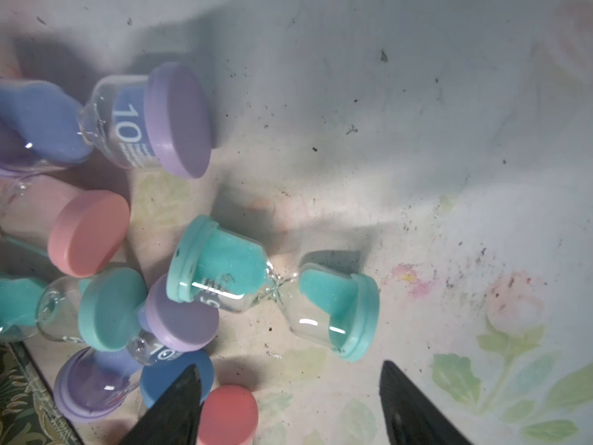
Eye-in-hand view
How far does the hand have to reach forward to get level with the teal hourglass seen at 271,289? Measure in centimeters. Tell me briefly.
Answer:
The teal hourglass seen at 271,289: 6.7 cm.
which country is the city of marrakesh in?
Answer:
morocco
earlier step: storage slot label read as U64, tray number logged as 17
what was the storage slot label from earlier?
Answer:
the storage slot label was U64.
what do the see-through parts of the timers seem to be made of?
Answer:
clear plastic or glass
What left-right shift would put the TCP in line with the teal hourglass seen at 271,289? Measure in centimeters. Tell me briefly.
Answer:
0.8 cm left or so.
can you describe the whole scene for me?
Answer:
a bunch of colorful sand timers are lying on a pale, worn surface with a faded floral print and dark specks. they're mostly clustered on the left, with teal, purple, pink, blue and red caps. two dark gripper fingers poke in from the bottom edge.
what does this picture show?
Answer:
it shows several colorful sand timers scattered on a light floral surface, with a gripper's dark fingertips at the bottom.
